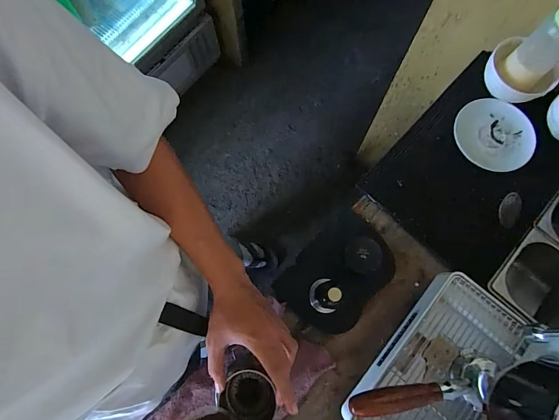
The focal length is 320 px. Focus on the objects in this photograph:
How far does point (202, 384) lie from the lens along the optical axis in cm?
52.5

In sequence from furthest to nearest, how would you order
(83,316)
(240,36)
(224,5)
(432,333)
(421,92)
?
(240,36) > (224,5) > (421,92) > (432,333) > (83,316)

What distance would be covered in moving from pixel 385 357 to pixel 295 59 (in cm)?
143.7

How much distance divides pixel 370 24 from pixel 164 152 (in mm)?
1394

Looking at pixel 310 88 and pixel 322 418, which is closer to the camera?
pixel 322 418

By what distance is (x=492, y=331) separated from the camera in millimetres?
496

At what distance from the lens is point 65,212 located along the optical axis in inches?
8.38

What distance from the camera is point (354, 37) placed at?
1.461 metres

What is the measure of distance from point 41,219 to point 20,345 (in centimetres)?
9.1

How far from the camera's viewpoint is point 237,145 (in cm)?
149.7

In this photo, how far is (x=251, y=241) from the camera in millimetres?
1389

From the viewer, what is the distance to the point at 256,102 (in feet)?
5.037

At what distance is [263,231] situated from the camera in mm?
1401

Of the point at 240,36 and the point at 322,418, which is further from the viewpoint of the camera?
the point at 240,36

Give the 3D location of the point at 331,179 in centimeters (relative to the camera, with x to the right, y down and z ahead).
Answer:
(22.7, -13.4, 141.4)

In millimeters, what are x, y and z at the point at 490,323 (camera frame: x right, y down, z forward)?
(327, 175, 499)

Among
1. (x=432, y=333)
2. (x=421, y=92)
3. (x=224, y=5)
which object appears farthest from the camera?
(x=224, y=5)

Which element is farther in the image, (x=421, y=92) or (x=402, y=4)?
(x=402, y=4)

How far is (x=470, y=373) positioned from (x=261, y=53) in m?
1.494

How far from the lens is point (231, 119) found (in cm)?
151.6

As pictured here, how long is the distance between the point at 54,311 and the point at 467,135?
715mm

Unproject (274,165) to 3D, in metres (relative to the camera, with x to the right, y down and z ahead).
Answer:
(-0.021, -0.204, 1.468)

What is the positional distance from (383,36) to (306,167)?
0.657 m
